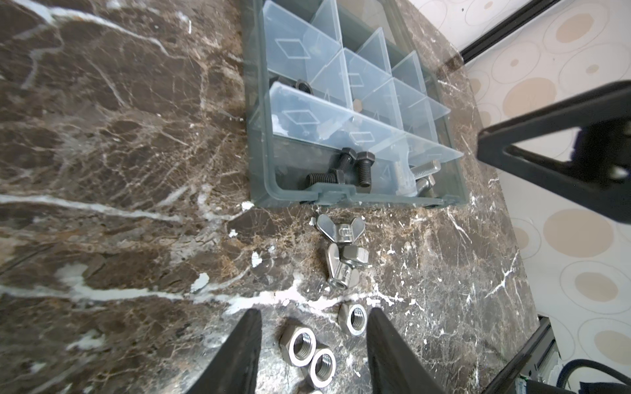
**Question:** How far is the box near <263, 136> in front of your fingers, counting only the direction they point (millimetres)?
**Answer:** 84

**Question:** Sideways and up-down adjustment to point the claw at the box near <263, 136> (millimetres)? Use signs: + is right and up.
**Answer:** [-30, +56]

